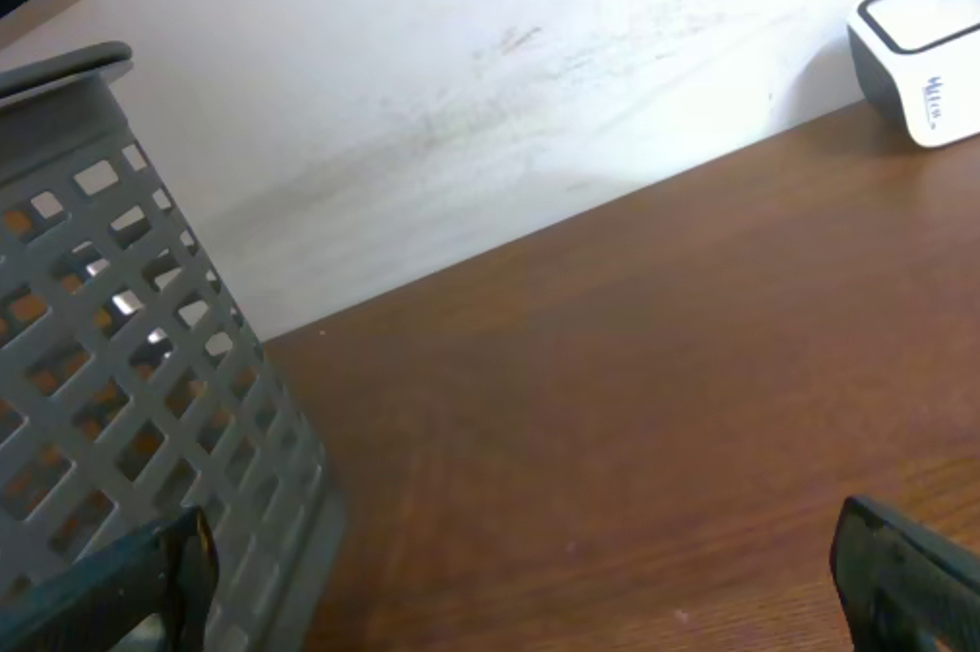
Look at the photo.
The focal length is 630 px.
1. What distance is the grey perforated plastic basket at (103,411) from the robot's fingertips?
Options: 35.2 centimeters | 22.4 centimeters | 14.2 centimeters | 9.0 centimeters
22.4 centimeters
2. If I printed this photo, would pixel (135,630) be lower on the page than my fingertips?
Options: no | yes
yes
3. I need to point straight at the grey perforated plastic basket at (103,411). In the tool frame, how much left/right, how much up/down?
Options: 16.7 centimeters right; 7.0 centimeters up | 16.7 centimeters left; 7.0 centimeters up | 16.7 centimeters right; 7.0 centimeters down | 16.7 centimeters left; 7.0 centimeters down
16.7 centimeters left; 7.0 centimeters down
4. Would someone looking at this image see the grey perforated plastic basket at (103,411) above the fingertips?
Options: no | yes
yes
